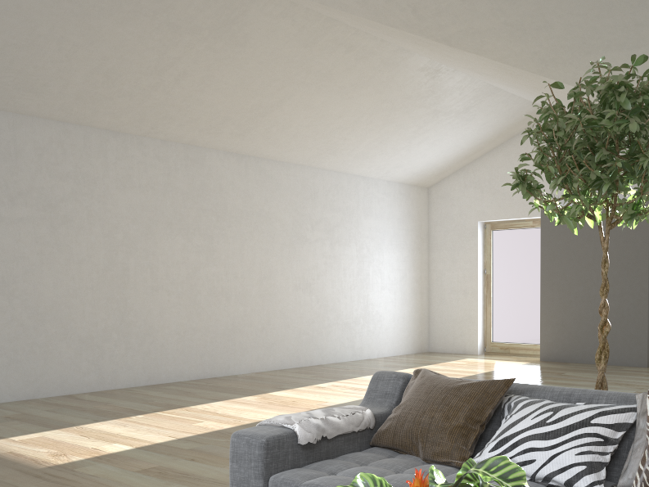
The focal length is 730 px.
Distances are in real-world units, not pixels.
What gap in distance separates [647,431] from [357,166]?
28.9 feet

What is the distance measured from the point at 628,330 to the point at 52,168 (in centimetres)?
725

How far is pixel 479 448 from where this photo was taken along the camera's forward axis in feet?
9.00

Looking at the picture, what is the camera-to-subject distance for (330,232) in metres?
10.6

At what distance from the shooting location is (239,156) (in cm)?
946

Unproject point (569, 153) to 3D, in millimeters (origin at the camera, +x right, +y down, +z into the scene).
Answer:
(1042, -387, 3063)

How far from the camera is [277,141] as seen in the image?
30.9ft

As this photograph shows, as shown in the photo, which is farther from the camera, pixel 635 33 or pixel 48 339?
pixel 48 339

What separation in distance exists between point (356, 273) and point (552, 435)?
28.1 feet

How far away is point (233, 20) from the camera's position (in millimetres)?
7042

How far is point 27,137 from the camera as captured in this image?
300 inches

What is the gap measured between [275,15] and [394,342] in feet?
19.4

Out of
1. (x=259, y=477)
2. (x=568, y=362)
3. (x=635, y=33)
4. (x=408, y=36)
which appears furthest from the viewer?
(x=568, y=362)

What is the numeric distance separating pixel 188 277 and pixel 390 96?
10.7ft

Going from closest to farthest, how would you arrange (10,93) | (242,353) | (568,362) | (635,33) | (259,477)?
(259,477) < (635,33) < (10,93) < (242,353) < (568,362)

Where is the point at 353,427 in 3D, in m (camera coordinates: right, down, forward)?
(0.12, 0.75, 2.90)

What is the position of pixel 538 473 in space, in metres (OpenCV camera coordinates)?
(0.71, 0.76, 2.30)

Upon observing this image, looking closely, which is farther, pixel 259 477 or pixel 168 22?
pixel 168 22

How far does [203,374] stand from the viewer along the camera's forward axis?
8.87m

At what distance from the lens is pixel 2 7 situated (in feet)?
20.5

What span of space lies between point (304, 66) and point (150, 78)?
1.57 metres

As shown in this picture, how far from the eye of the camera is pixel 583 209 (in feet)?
9.69

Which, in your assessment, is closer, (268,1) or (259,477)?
(259,477)
